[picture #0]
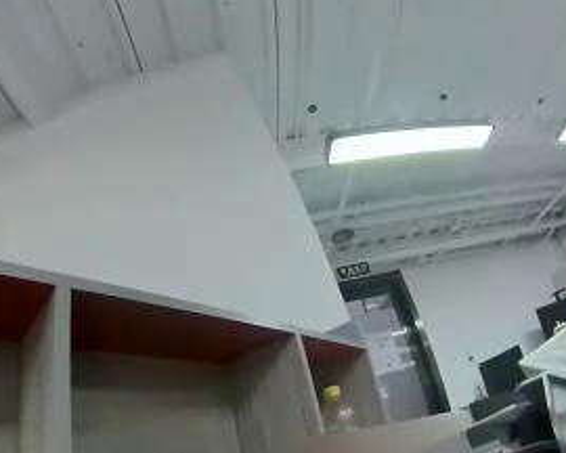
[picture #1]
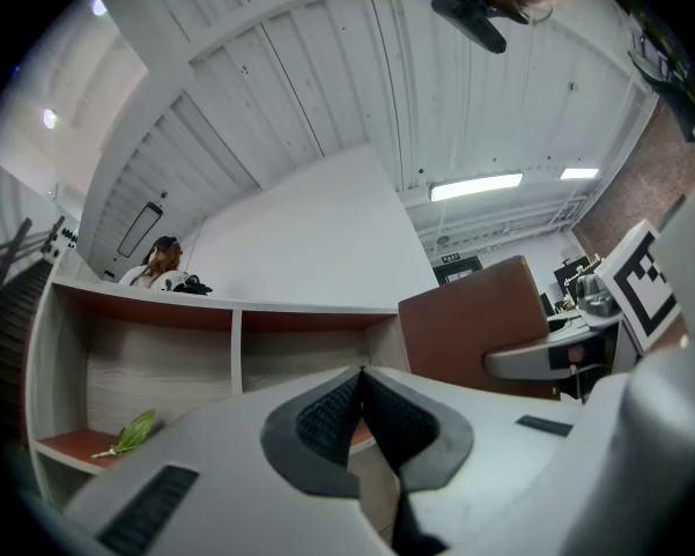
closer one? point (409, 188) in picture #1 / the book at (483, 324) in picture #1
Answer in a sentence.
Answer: The nearer one is the book at (483, 324) in picture #1.
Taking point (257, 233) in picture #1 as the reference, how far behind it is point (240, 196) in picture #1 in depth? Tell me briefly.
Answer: 0.43 m behind.
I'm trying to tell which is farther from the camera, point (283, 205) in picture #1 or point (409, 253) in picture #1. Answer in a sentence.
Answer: It would be point (283, 205) in picture #1.
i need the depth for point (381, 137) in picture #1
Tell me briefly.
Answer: 1.34 m, roughly.
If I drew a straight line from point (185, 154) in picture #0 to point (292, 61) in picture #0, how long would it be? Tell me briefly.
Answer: approx 1.08 m
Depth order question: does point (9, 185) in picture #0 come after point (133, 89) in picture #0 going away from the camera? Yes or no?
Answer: no
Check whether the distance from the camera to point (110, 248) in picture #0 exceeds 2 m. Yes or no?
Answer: no
